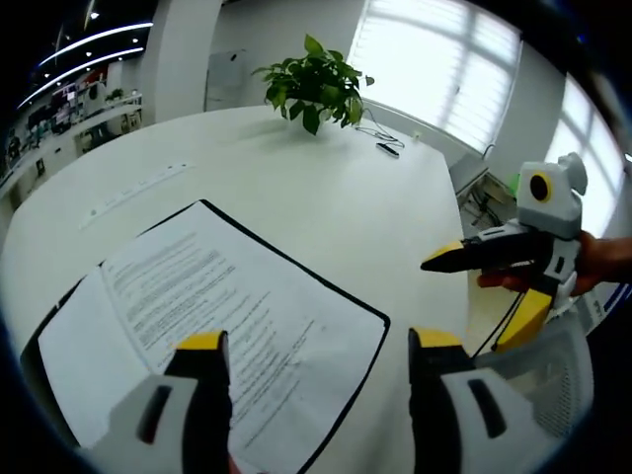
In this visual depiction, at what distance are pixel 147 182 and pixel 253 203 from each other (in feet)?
0.805

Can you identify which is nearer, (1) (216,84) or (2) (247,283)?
(2) (247,283)

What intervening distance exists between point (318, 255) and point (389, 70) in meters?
2.321

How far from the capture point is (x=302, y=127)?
0.623 m

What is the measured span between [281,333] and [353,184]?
363 mm

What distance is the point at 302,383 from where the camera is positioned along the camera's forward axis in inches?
5.43

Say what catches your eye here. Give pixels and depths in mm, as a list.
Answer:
- folder (248,316): 174 mm

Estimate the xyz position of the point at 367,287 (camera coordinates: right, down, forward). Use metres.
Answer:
(0.060, 0.062, 0.244)

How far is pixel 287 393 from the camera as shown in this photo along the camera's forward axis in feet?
0.424

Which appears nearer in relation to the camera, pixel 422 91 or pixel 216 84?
pixel 422 91

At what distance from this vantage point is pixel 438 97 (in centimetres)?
150.0

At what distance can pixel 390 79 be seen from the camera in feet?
5.349

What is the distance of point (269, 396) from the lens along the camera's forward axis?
0.407 ft

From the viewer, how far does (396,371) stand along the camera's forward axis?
6.56 inches

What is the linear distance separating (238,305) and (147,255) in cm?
13.6

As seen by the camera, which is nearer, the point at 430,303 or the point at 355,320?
the point at 355,320

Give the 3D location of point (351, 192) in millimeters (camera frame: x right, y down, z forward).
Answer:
(67, -92, 417)

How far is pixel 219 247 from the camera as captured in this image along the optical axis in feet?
0.745
